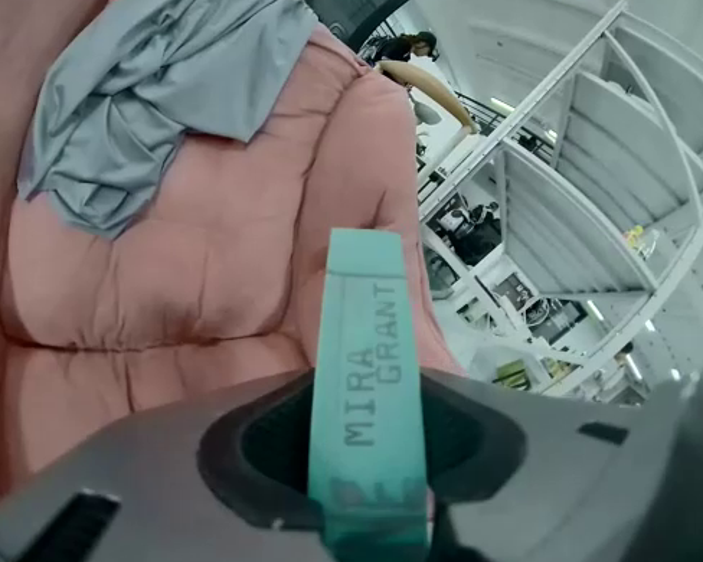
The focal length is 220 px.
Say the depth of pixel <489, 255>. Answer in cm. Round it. 207 centimetres.
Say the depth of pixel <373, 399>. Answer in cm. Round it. 8 centimetres.
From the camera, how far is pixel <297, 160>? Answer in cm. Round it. 29 centimetres.
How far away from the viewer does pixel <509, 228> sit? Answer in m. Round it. 1.16 metres.
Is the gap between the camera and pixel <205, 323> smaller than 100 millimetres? Nope.
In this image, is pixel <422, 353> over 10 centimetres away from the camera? Yep.
